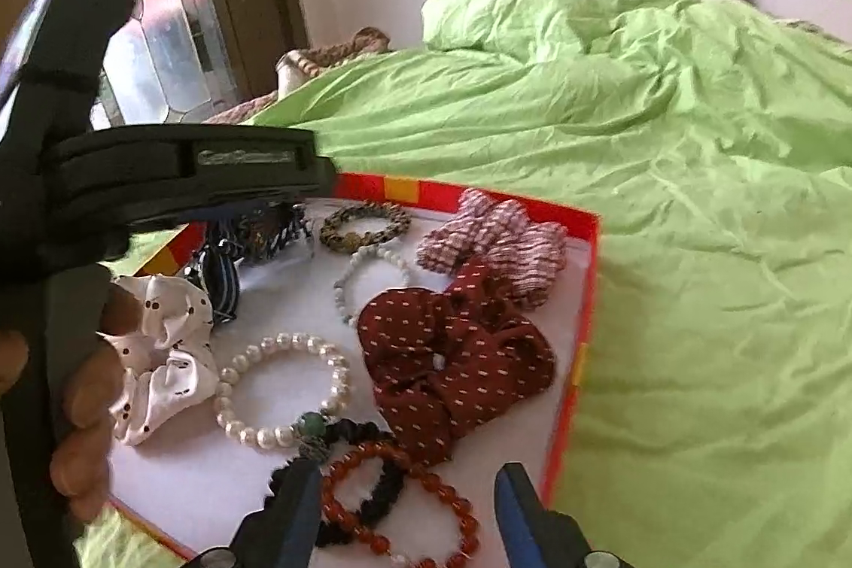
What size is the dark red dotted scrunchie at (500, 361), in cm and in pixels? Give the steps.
Physical size ≈ 6.9 cm
Edge pixels: (400, 289), (491, 419)
Apparent size = √((491 − 400)² + (419 − 289)²) = 159 px
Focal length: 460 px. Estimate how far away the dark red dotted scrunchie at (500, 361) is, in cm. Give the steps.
Distance = focal length × physical size / apparent size = 460 × 6.9 / 159 = 20.0 cm
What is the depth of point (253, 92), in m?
0.951
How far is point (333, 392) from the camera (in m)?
0.208
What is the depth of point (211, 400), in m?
0.217
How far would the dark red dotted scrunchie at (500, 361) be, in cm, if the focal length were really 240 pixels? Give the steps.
Distance = focal length × physical size / apparent size = 240 × 6.9 / 159 = 10.4 cm
